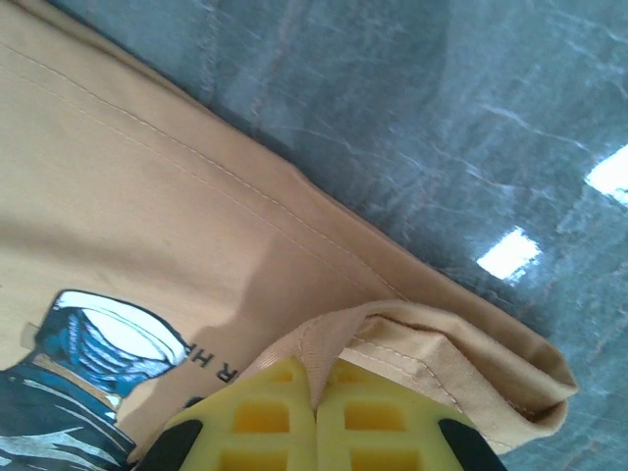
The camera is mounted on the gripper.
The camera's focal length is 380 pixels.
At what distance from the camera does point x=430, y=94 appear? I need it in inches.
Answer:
About 3.5 in.
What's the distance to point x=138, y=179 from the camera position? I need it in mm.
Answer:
About 110 mm.
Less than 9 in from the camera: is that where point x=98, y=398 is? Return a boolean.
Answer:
True
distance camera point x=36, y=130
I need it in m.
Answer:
About 0.108 m.
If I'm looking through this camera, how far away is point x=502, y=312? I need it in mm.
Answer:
About 111 mm.
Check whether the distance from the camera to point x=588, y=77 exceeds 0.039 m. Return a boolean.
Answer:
True
